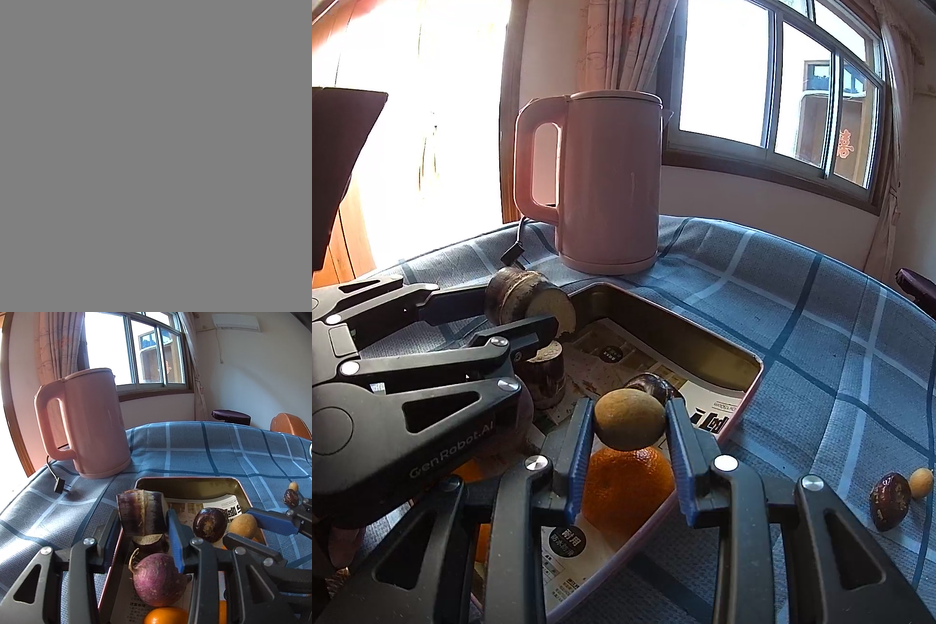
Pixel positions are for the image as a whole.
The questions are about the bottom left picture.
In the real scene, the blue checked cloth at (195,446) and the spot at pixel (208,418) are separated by 93 inches, point to point.
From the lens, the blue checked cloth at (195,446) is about 15 inches away.
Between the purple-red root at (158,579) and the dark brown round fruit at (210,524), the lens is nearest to the purple-red root.
